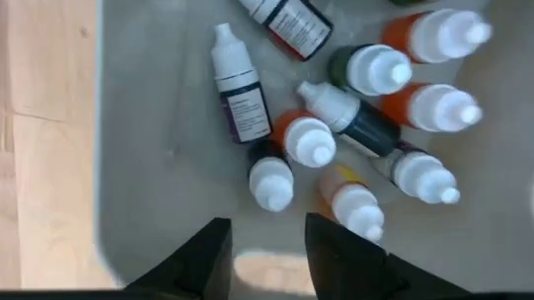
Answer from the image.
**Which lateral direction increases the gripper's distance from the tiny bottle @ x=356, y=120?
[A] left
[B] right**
[A]

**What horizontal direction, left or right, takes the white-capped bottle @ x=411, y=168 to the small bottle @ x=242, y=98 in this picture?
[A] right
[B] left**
[B]

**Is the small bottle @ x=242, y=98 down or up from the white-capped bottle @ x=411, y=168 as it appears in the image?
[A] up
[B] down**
[A]

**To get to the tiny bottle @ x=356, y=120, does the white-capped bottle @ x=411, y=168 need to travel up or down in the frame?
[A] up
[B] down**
[A]

